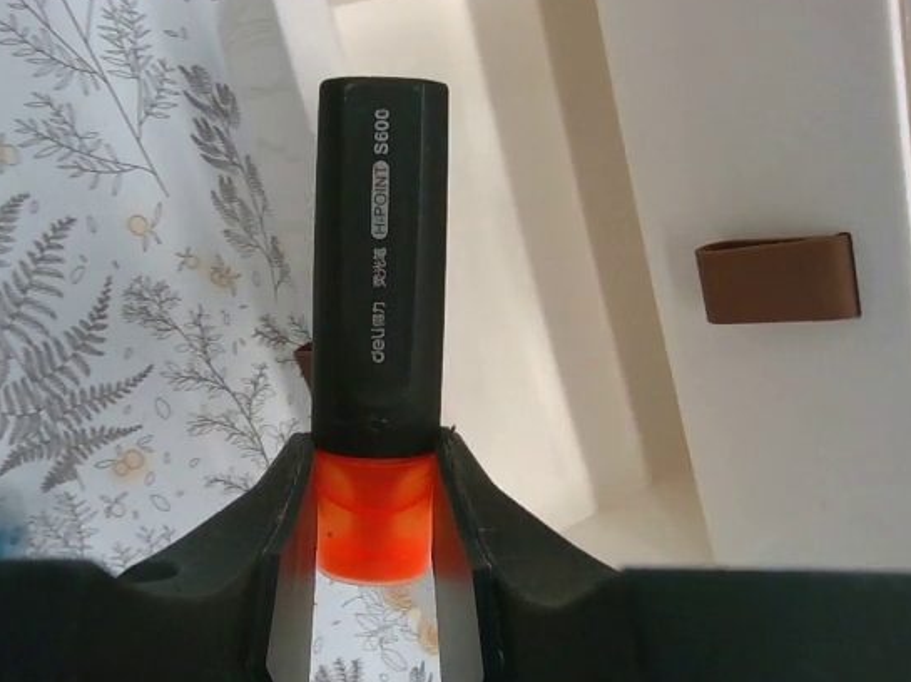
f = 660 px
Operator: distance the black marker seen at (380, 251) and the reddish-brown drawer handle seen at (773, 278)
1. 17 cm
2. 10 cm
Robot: 2
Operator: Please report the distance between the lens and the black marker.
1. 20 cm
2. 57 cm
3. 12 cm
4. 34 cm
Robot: 3
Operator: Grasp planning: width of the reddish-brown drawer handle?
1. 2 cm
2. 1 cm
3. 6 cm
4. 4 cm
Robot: 1
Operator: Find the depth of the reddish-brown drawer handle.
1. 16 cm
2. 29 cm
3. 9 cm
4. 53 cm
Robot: 1
